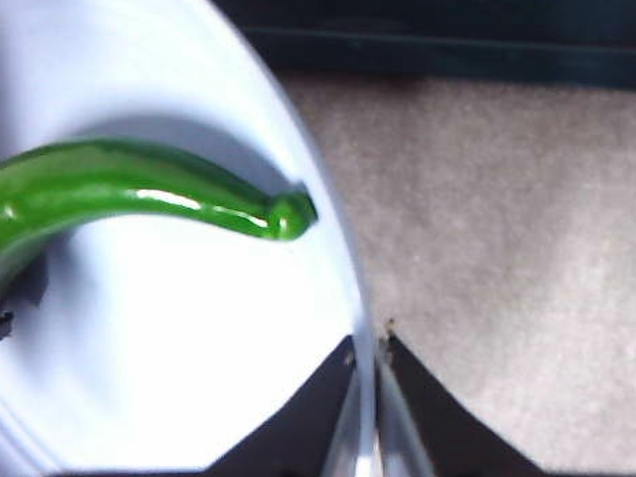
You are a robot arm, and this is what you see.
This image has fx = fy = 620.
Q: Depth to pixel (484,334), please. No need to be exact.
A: 19 centimetres from the camera.
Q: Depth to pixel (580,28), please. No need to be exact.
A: 16 centimetres from the camera.
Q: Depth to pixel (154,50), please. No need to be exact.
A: 15 centimetres from the camera.
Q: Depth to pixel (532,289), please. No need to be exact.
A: 18 centimetres from the camera.
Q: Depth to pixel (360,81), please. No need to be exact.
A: 20 centimetres from the camera.
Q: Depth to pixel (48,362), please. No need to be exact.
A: 21 centimetres from the camera.
